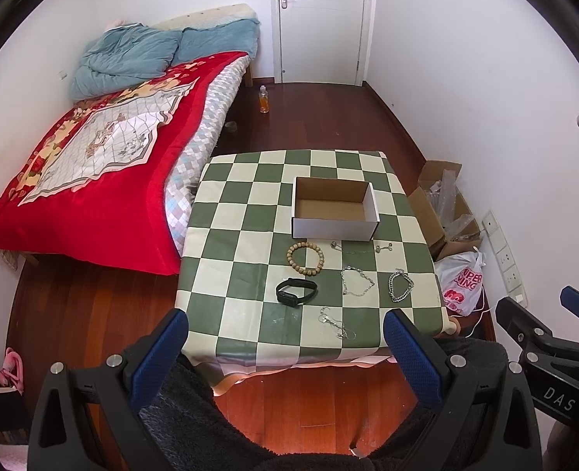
I'd like the distance from the camera to the green-and-cream checked cloth at (240, 218). Round it.
Answer: Around 54 cm.
Compute the norm of the vector from point (205, 135) to the red quilt at (117, 213). Round it.
Answer: Roughly 41 cm.
From this vantage point, how far off is the black wristband at (296, 292)? Round it.
Answer: I'd estimate 44 cm.
